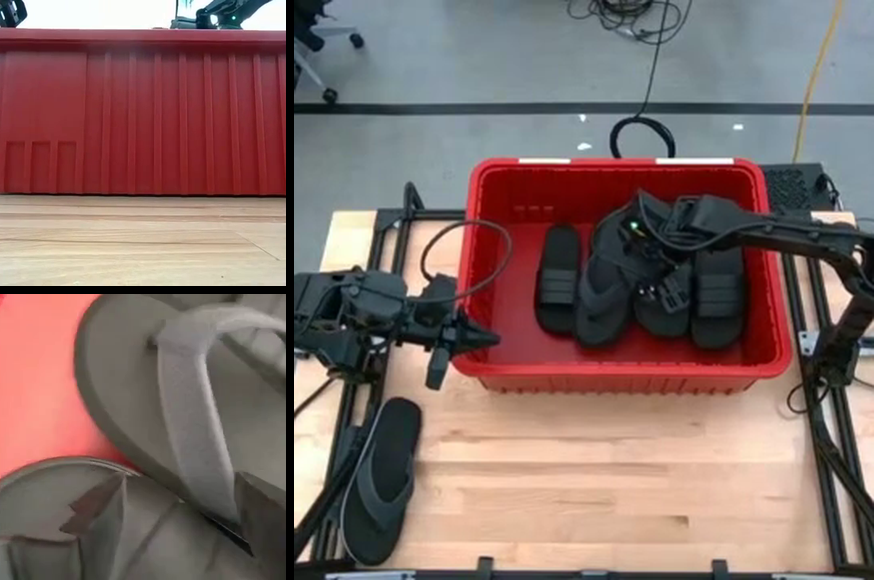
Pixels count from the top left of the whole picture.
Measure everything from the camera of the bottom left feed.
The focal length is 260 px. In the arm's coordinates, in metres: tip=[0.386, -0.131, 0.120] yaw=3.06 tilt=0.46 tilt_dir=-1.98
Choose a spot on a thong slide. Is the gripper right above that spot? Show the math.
Thong slide: at (233, 413)
Spot straight below the gripper: (165, 477)
Gap right in the picture ≈ 0.044 m
Gap up in the picture ≈ 0.038 m
Picture right, in the arm's axes = (cos(yaw), sin(yaw)) = (cos(3.06), sin(3.06)) = (-0.997, 0.082)
Picture up, in the arm's axes = (-sin(yaw), cos(yaw)) = (-0.082, -0.997)
Move = gap right * picture right + gap up * picture up = 0.044 * (-0.997, 0.082) + 0.038 * (-0.082, -0.997) = (-0.047, -0.034) m
Goal = tip + move = (0.386, -0.131) + (-0.047, -0.034) = (0.339, -0.165) m
Distance to move = sqrt((-0.047)^2 + (-0.034)^2) = 0.058 m
Lined up (within 0.02 m)? 0.058 >= 0.02, so no
